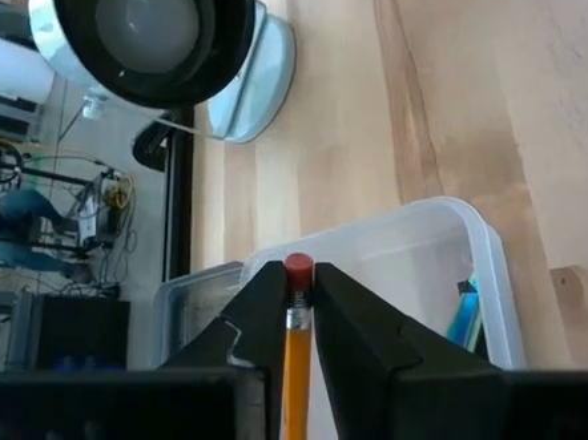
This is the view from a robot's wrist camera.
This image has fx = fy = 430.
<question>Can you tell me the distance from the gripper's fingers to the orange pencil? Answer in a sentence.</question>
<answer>The distance separating the orange pencil from the fingertips is 1.0 cm.</answer>
